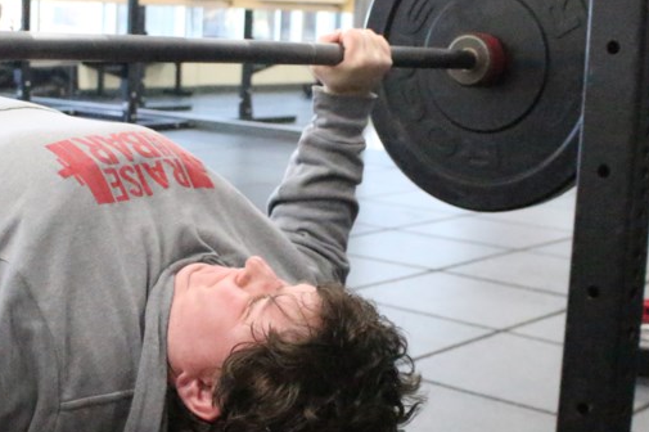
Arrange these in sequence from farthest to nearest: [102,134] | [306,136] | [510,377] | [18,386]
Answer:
[510,377]
[306,136]
[102,134]
[18,386]

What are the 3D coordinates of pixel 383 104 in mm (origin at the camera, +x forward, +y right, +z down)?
(1931, 96, -182)

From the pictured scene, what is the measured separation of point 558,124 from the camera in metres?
1.76

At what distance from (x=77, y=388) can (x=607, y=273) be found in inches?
21.7

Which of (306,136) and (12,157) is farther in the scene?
(306,136)

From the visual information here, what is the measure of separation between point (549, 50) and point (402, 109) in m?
0.28

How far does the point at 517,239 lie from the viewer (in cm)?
453

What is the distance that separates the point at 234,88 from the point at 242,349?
31.8 feet

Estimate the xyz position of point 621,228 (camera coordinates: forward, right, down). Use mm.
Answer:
(1222, 301, 12)

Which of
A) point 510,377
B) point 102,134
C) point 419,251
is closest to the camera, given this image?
point 102,134

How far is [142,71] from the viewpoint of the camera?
8.19 meters

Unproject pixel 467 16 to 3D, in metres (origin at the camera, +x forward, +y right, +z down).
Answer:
(1.81, 0.22, -0.31)

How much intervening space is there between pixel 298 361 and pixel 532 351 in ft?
6.24

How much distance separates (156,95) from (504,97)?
795cm

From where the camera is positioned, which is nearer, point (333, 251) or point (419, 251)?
point (333, 251)

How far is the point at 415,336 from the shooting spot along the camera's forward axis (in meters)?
3.06

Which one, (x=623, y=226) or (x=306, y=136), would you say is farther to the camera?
(x=306, y=136)

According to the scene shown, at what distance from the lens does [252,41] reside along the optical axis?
1422 mm

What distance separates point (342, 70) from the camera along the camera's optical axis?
1.61 metres

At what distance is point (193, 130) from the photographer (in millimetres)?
7201

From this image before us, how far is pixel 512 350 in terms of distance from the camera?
9.82 feet

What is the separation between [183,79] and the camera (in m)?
10.3

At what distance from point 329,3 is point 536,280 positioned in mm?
2863
